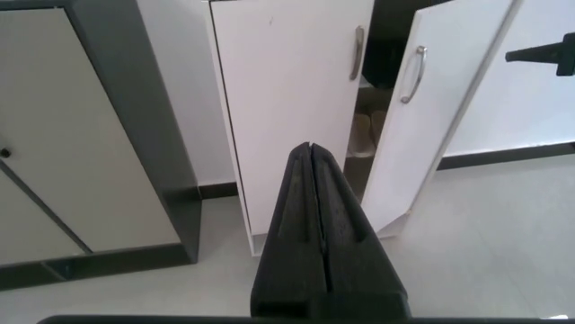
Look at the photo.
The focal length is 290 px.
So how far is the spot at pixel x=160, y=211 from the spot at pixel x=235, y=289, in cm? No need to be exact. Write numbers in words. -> thirty-five centimetres
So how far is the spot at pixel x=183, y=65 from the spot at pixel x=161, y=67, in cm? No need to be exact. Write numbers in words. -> six centimetres
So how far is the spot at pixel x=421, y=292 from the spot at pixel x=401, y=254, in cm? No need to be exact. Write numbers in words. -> thirteen centimetres
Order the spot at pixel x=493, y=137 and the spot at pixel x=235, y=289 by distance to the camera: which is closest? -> the spot at pixel x=235, y=289
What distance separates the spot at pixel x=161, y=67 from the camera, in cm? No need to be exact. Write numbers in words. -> seventy-five centimetres
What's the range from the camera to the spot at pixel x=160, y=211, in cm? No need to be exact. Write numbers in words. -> seventy-one centimetres
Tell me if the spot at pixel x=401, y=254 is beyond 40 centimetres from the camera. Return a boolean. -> true
